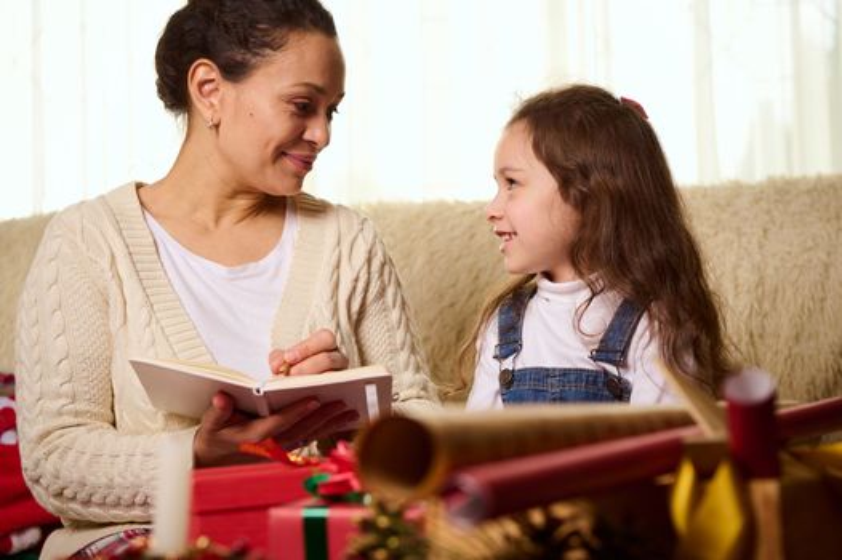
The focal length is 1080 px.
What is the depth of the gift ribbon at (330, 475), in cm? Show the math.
Endpoints: (339, 442), (339, 501)
Real size ≈ 4.4 cm
Apparent size = 501 - 442 = 59 px
Distance from the camera = focal length × real size / apparent size = 1080 × 4.4 / 59 = 80.5 cm
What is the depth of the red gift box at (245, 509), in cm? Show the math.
Endpoints: (191, 495), (308, 495)
Real size ≈ 9.5 cm
Apparent size = 308 - 191 = 117 px
Distance from the camera = focal length × real size / apparent size = 1080 × 9.5 / 117 = 87.7 cm
